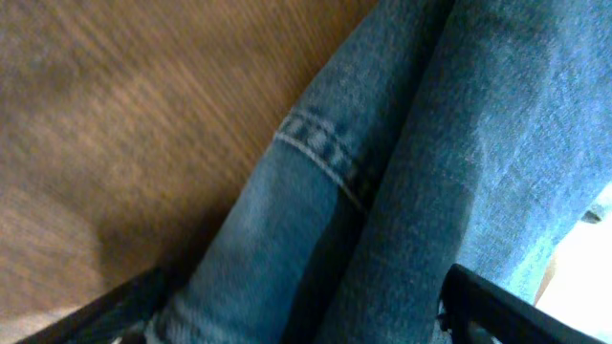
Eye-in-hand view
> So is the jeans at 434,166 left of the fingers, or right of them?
right
